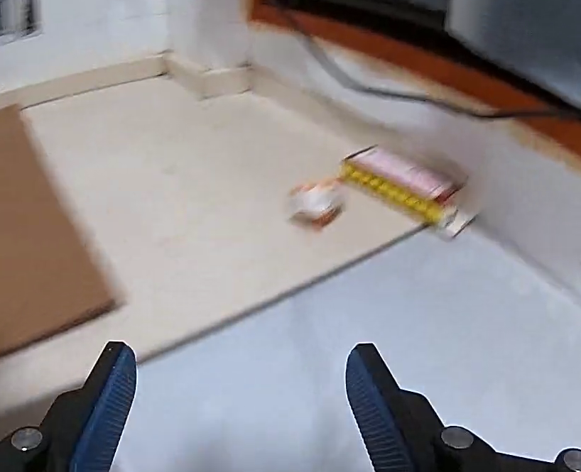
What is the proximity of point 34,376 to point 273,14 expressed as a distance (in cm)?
58.3

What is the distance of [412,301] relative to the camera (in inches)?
12.60

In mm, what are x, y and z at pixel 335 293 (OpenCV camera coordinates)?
(34, 42, 320)

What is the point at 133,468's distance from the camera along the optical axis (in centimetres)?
20.0

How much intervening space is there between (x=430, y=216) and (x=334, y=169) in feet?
0.39

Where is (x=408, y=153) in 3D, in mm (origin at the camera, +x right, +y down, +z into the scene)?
(146, -101, 521)

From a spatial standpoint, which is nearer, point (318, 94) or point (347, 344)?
point (347, 344)

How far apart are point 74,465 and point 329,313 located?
0.818 feet

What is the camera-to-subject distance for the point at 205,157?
18.19 inches

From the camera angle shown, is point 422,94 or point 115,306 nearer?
point 115,306

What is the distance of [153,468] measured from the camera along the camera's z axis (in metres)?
0.20

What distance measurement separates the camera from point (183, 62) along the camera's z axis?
26.91 inches

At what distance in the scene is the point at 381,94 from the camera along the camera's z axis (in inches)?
20.53

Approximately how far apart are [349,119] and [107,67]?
16.94 inches

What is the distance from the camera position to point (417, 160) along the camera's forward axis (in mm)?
504

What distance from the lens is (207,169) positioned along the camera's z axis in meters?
0.44

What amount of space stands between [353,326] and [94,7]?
0.67m

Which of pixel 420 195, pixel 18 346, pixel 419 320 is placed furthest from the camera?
pixel 420 195

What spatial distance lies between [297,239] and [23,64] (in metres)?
0.58

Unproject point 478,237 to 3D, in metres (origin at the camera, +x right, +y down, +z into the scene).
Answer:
(0.181, 0.001, 0.393)

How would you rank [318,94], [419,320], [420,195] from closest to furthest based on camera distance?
[419,320] → [420,195] → [318,94]

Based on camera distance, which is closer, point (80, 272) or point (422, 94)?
point (80, 272)

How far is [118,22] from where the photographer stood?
0.67 metres
